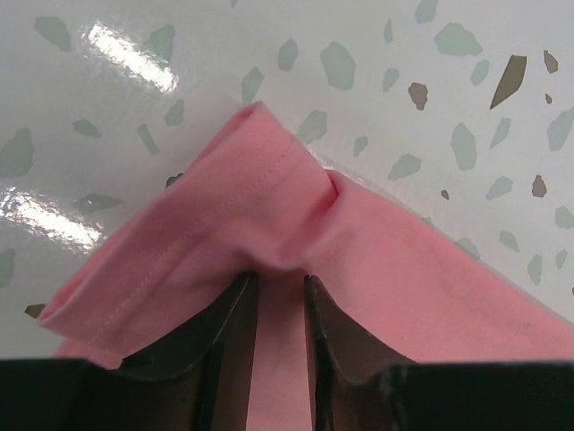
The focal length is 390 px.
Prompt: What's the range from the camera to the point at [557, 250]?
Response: around 190 millimeters

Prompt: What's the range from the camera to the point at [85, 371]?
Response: around 38 millimeters

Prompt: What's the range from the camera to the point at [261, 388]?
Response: around 159 millimeters

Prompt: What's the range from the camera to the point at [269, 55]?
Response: around 141 millimeters

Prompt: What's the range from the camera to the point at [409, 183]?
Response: around 164 millimeters

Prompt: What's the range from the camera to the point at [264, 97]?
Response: around 143 millimeters

